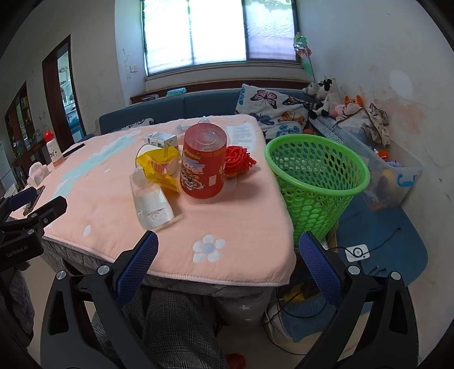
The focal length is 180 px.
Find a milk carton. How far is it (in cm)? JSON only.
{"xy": [160, 140], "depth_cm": 38.4}
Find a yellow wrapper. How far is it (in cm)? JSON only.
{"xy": [159, 167], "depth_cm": 28.9}
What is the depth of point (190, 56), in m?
1.775
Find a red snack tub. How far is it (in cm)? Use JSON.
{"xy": [203, 170], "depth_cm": 23.0}
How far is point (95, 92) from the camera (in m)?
1.387
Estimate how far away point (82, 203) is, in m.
0.309
